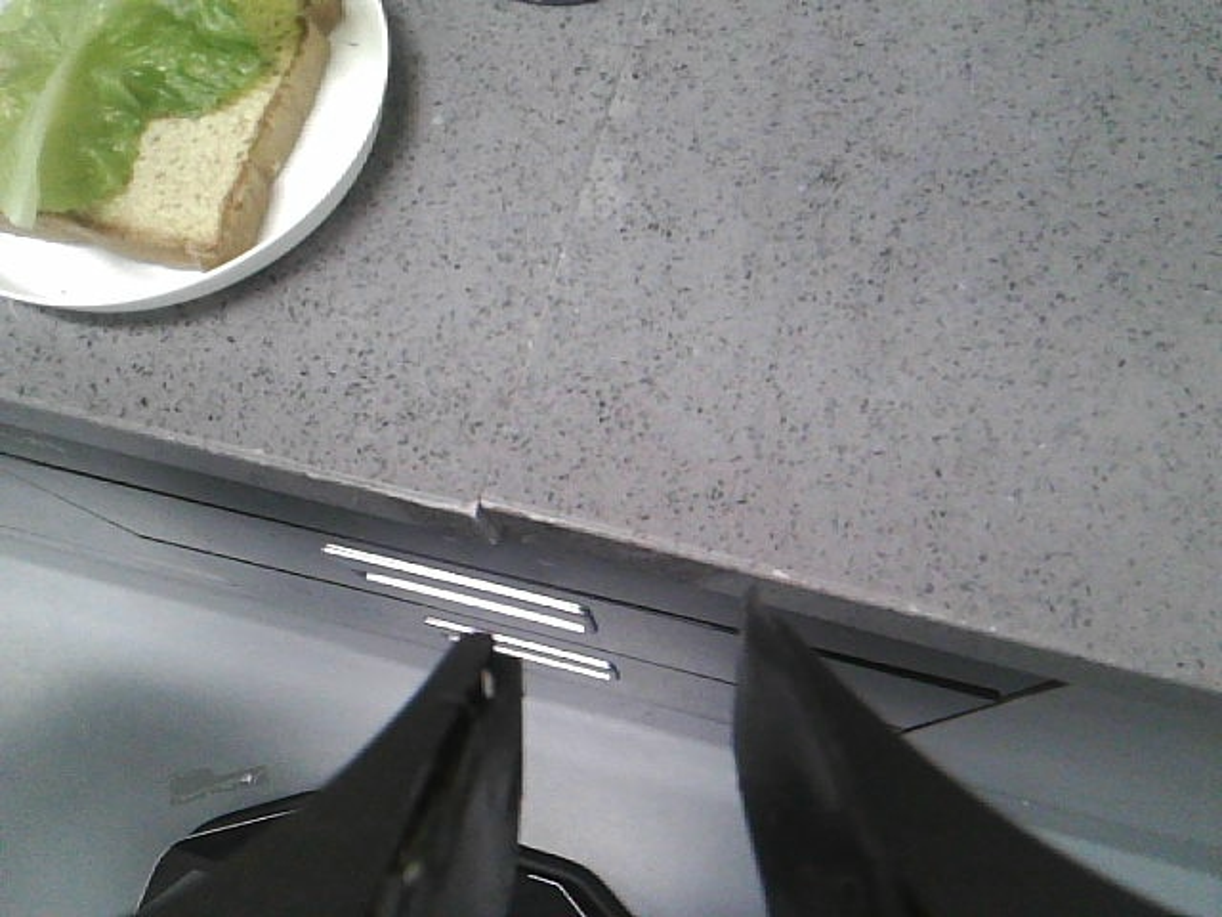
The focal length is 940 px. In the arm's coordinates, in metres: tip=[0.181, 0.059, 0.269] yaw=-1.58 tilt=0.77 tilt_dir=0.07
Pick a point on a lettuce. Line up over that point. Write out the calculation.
Lettuce: pixel (90, 67)
Where the gripper would land: (707, 832)
Error right in the image ≈ -0.187 m
Error up in the image ≈ 0.230 m
Image right, in the arm's axes = (cos(yaw), sin(yaw)) = (cos(-1.58), sin(-1.58)) = (-0.009, -1.000)
Image up, in the arm's axes = (-sin(yaw), cos(yaw)) = (1.000, -0.009)
Move = error right * image right + error up * image up = -0.187 * (-0.009, -1.000) + 0.230 * (1.000, -0.009) = (0.232, 0.185) m
New position = tip + move = (0.181, 0.059) + (0.232, 0.185) = (0.413, 0.244) m
Length of the move = sqrt(0.232^2 + 0.185^2) = 0.297 m
Already lined up (within 0.02 m)? 0.297 >= 0.02, so no
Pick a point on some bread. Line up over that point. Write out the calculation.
Bread: pixel (193, 201)
Where the gripper would land: (707, 832)
Error right in the image ≈ -0.153 m
Error up in the image ≈ 0.186 m
Image right, in the arm's axes = (cos(yaw), sin(yaw)) = (cos(-1.58), sin(-1.58)) = (-0.009, -1.000)
Image up, in the arm's axes = (-sin(yaw), cos(yaw)) = (1.000, -0.009)
Move = error right * image right + error up * image up = -0.153 * (-0.009, -1.000) + 0.186 * (1.000, -0.009) = (0.187, 0.151) m
New position = tip + move = (0.181, 0.059) + (0.187, 0.151) = (0.368, 0.210) m
Length of the move = sqrt(0.187^2 + 0.151^2) = 0.240 m
Already lined up (within 0.02 m)? 0.240 >= 0.02, so no
